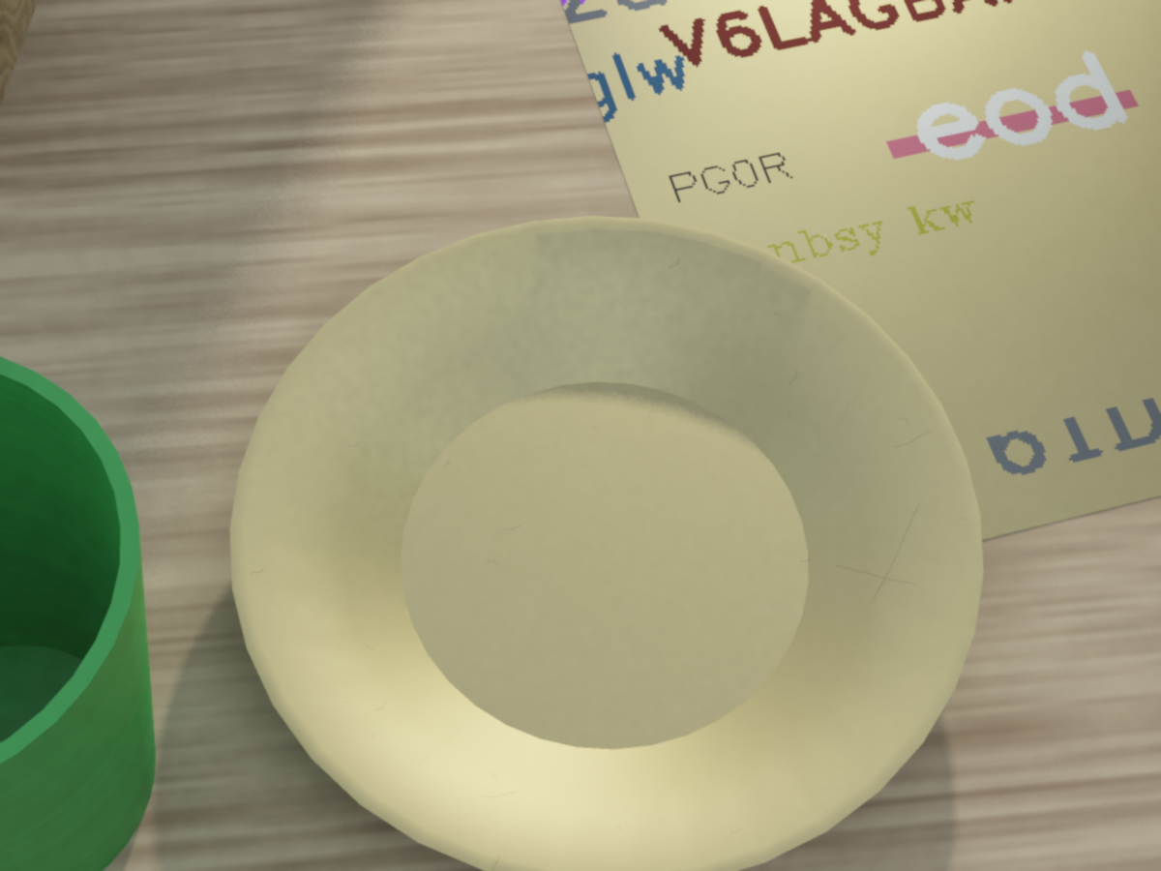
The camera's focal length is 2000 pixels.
the point at column 605, row 701 → the plate at column 606, row 550 length	1.4 in
the plate at column 606, row 550 vs the point at column 131, row 553 nearer camera	the point at column 131, row 553
the point at column 756, row 337 distance from lens	17.5 in
camera-nearest of the point at column 761, row 820 and the point at column 888, row 324	the point at column 761, row 820
lens-to-point at column 151, row 551 distance	16.9 in
the point at column 500, row 787 depth estimate	15.4 in
